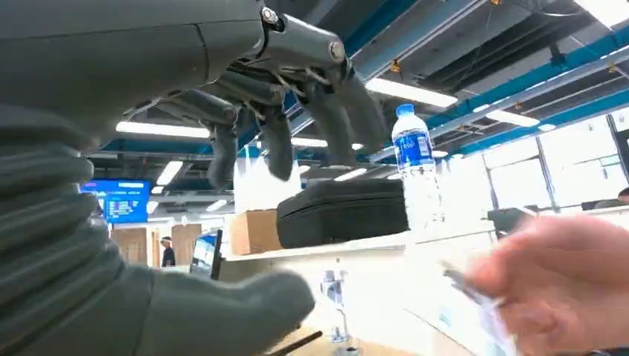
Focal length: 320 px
Find the depth of the spot at (366,71).
A) 203.9 cm B) 321.9 cm
=> B
Camera-to-spot at (411,152) range?
A) 30.2 cm B) 52.3 cm
=> B
I'd like to know which is nearer the camera: the spot at (388,225) or the spot at (468,229).
A) the spot at (468,229) B) the spot at (388,225)
=> A
how far is it the spot at (388,225) to the spot at (366,71)
A) 162.4 cm B) 287.4 cm
=> B
How far apart, point to point, are the spot at (337,240) and the spot at (468,229)?
A) 11.3 cm B) 5.6 cm C) 22.5 cm
=> C
